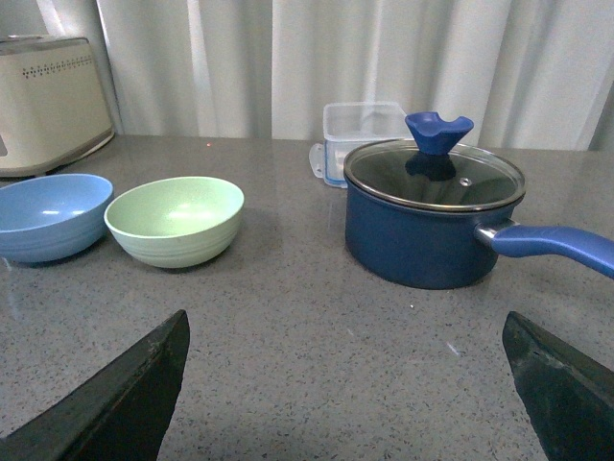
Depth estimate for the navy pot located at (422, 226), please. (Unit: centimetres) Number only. 30.3
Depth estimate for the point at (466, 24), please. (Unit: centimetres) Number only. 60.2
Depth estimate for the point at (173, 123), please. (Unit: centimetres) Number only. 77.1
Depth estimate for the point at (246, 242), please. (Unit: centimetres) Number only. 42.1
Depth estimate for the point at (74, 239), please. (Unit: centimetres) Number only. 37.8
